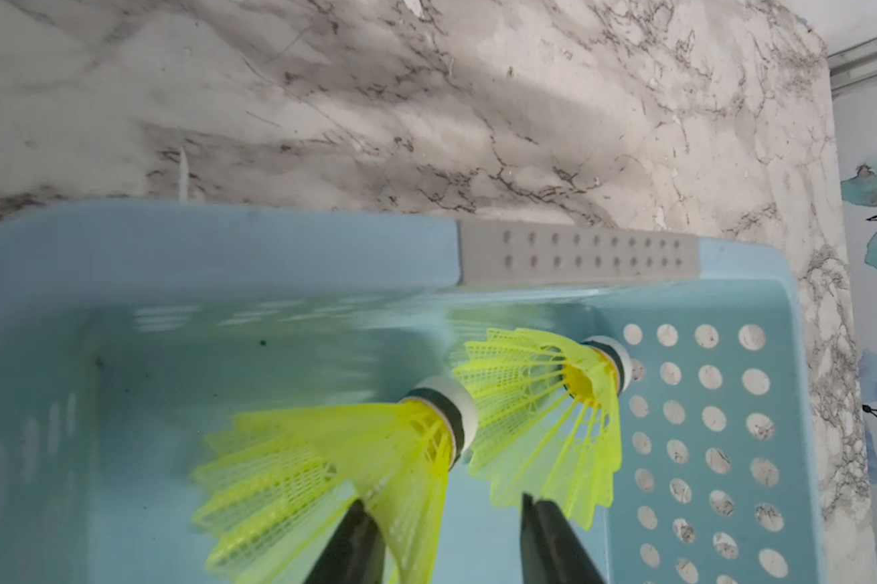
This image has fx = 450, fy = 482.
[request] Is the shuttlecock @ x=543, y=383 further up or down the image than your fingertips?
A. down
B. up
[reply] B
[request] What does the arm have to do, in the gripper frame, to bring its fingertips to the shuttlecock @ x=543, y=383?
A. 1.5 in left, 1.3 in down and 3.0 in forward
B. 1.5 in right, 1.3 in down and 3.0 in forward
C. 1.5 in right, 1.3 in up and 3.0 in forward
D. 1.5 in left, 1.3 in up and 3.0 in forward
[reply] B
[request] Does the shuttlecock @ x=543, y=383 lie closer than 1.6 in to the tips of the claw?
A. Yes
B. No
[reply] B
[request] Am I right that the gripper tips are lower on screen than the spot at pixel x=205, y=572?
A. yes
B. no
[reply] B
